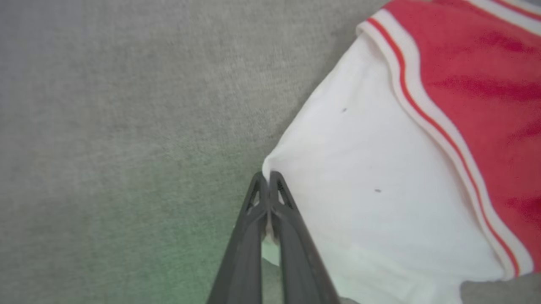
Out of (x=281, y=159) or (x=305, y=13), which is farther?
(x=305, y=13)

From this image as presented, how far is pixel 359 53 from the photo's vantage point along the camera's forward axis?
0.13 metres

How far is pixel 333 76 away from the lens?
0.13 meters

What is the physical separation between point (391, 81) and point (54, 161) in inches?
8.26

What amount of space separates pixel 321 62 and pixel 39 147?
0.602ft

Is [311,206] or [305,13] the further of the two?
[305,13]

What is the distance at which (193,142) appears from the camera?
124 millimetres

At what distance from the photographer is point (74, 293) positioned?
0.357 feet

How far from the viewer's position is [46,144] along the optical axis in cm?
12.0

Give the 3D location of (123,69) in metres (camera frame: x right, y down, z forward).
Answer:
(-0.092, -0.050, 0.130)

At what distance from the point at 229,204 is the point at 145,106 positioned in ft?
0.26

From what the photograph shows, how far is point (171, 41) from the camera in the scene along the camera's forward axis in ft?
0.44

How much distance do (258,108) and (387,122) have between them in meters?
0.08

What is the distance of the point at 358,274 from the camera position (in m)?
0.12

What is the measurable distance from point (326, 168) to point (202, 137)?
0.07 metres

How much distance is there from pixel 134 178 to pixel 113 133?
0.100ft

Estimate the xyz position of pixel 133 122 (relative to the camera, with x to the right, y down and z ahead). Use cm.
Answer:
(-8.1, -1.5, 12.4)

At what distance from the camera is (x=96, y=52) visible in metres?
0.13

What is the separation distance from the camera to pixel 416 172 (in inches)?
4.57

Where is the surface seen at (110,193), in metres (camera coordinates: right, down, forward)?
(-0.090, 0.026, 0.117)
